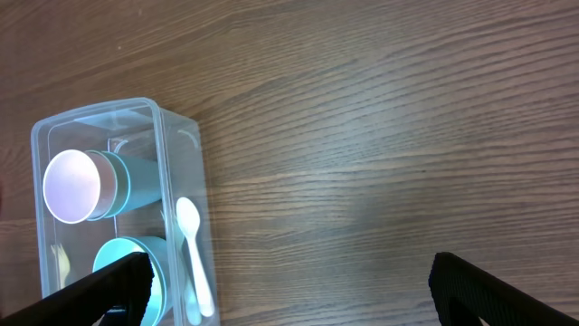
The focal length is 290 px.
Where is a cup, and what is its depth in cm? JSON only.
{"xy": [79, 184], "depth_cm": 29.6}
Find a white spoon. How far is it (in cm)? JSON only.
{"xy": [187, 213], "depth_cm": 38.0}
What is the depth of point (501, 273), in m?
0.301
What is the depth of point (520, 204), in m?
0.298
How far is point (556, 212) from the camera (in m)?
0.289
